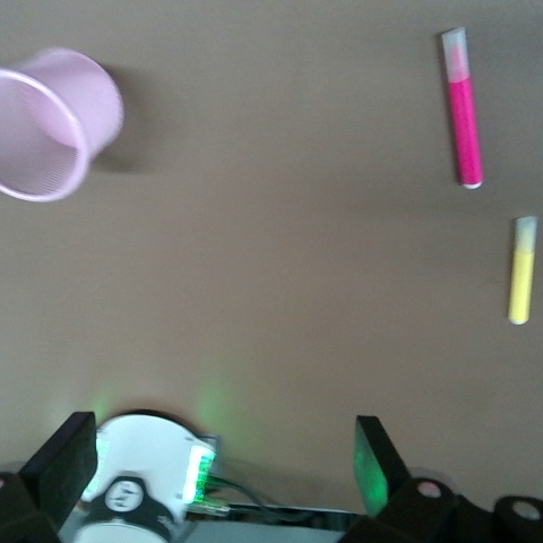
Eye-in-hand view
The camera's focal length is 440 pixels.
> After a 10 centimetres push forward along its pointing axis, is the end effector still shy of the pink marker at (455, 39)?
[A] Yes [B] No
A
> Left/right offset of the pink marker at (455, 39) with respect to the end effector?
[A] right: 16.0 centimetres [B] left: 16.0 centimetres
A
